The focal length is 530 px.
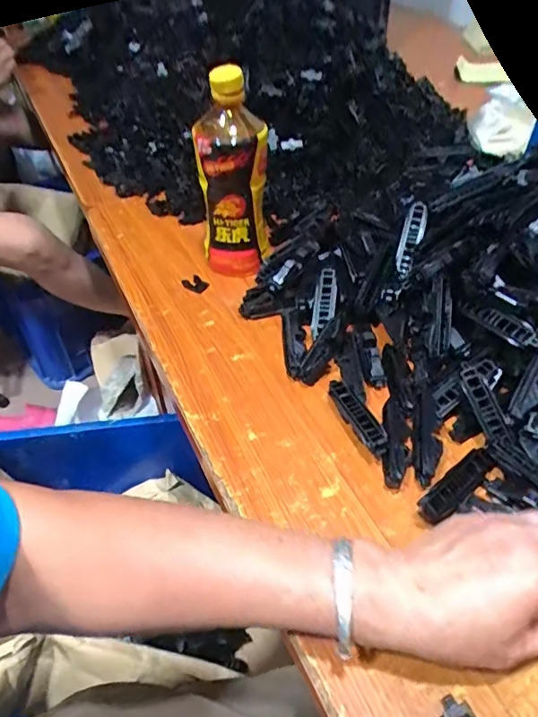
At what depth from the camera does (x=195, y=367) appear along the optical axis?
48.5cm

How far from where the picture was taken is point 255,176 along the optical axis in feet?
1.684

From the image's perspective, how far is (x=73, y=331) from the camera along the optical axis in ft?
4.049

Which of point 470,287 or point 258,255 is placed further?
point 258,255

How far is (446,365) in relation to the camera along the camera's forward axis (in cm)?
45.3

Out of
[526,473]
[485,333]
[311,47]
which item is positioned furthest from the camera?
[311,47]

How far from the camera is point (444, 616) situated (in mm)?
275

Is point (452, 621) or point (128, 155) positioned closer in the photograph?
point (452, 621)

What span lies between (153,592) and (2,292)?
1.065 meters

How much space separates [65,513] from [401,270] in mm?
369

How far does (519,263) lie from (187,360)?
309mm

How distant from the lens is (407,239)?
1.717ft

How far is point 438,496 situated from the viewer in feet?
1.217

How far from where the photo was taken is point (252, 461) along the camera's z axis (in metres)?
0.416

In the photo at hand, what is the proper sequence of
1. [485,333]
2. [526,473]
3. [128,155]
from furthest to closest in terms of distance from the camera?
[128,155] → [485,333] → [526,473]

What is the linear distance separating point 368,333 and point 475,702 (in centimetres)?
29.9

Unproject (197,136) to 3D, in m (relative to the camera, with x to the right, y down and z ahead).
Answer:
(-0.067, -0.208, 0.495)

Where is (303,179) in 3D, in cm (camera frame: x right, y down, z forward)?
(4.4, -22.7, 67.0)

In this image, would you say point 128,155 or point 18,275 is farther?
point 18,275

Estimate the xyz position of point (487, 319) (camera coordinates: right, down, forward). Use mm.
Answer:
(190, -34, 459)

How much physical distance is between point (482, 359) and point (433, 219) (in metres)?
0.155

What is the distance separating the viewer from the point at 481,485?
39.0 cm

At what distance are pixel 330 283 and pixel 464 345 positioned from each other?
0.451 feet
